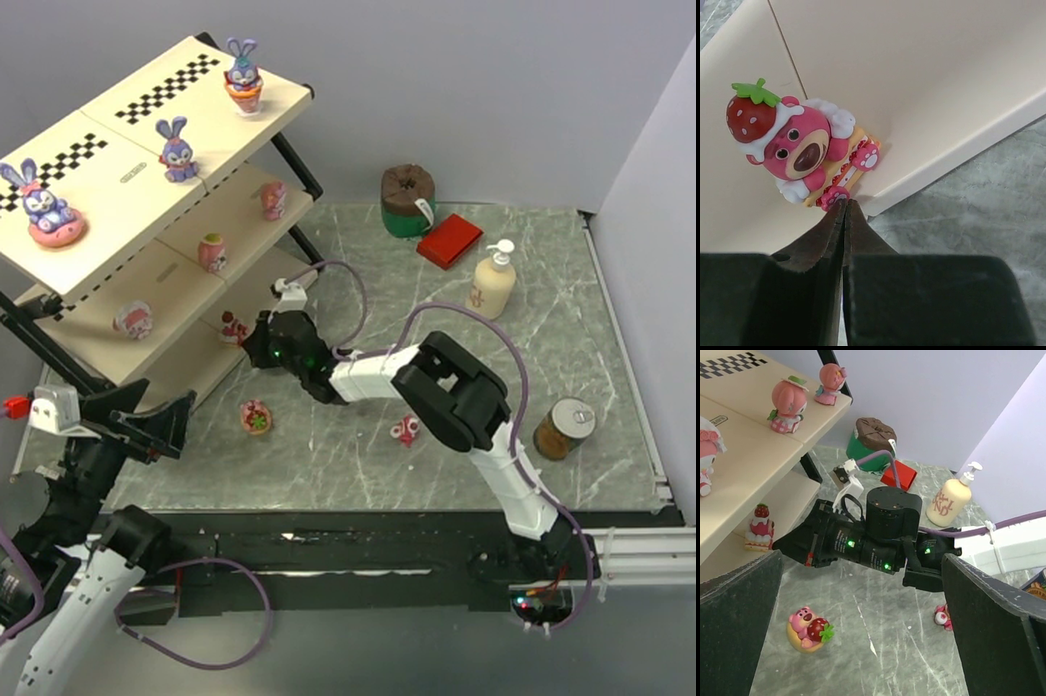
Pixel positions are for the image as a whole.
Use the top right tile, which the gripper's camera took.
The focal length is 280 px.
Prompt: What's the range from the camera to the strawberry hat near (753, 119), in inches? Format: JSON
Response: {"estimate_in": 4.2}

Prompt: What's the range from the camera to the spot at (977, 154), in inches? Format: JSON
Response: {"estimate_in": 6.1}

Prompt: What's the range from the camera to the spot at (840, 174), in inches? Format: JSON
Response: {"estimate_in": 5.6}

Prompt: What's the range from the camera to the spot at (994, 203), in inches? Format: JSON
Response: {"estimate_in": 5.8}

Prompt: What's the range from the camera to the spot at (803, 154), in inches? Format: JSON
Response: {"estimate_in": 4.8}

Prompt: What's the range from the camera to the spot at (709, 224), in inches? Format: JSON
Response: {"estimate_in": 8.5}

